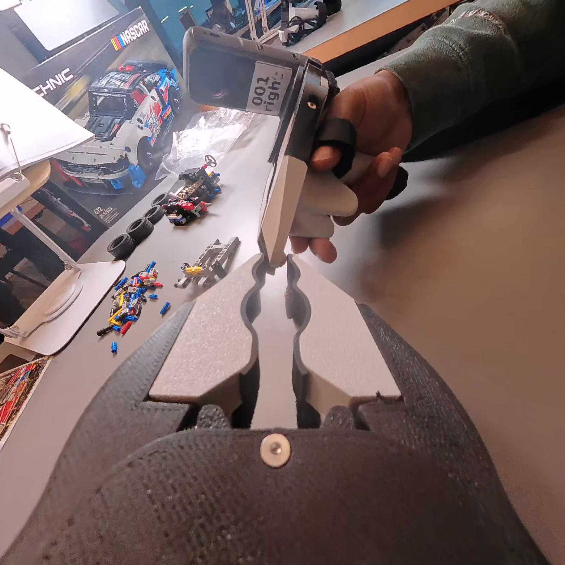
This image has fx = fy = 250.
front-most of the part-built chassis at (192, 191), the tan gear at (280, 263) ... tan gear
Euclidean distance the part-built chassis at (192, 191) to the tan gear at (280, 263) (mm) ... 329
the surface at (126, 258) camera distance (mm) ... 429
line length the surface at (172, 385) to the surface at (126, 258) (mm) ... 443
